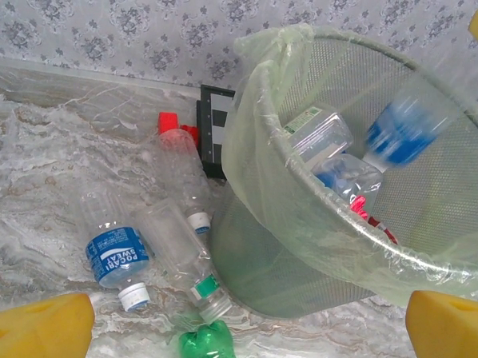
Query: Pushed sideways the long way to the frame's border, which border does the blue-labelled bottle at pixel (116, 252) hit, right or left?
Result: right
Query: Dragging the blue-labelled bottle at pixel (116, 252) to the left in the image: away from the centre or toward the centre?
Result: away from the centre
